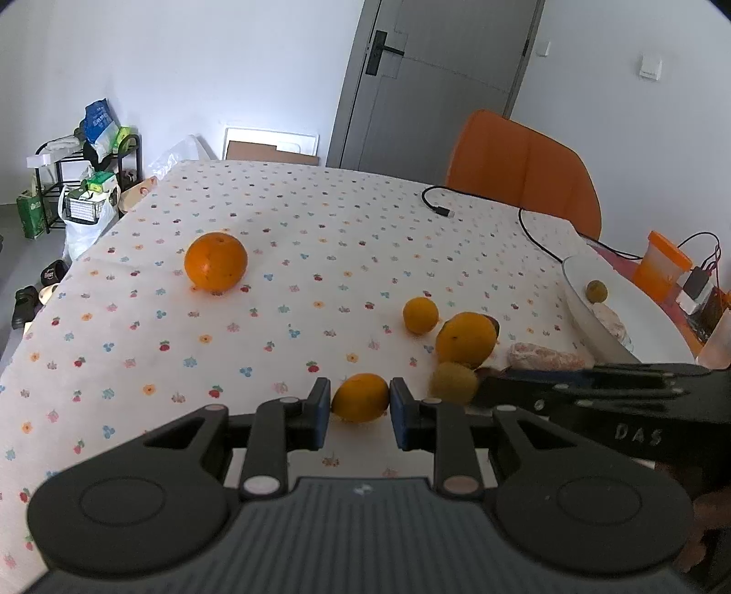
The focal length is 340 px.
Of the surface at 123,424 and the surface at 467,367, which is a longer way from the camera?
The surface at 467,367
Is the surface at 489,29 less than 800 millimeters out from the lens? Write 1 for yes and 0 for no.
0
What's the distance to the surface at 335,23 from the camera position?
1143 millimeters
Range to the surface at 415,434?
102 millimeters
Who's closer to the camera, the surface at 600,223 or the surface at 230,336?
The surface at 230,336
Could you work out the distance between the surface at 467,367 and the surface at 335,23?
1633 millimeters
